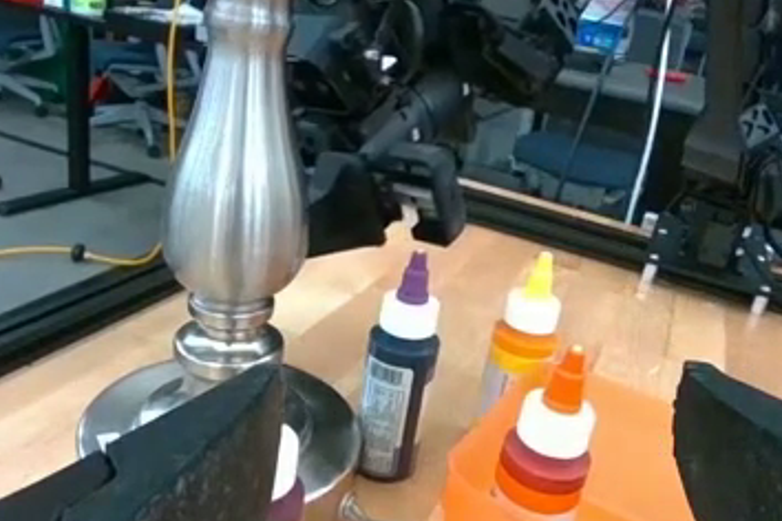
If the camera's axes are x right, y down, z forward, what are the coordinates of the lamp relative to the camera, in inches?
-2.7, -2.4, 10.7
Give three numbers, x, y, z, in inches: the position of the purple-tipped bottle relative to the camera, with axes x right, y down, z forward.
-0.2, 1.7, 13.4
